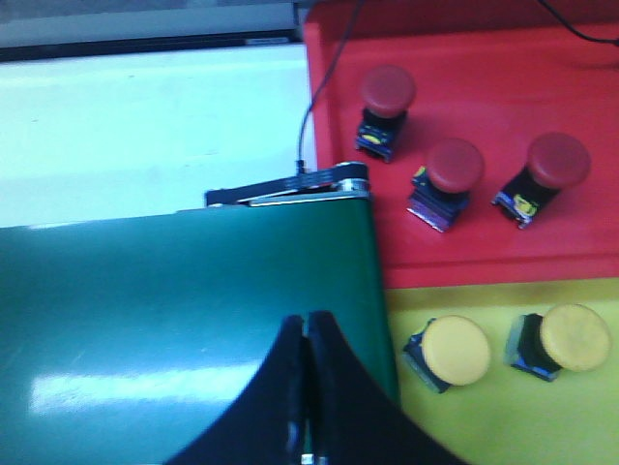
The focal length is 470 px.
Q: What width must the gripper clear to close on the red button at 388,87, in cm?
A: 3.7 centimeters
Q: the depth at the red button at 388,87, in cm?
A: 32.9 centimeters
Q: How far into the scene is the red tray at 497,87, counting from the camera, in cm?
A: 41.6 centimeters
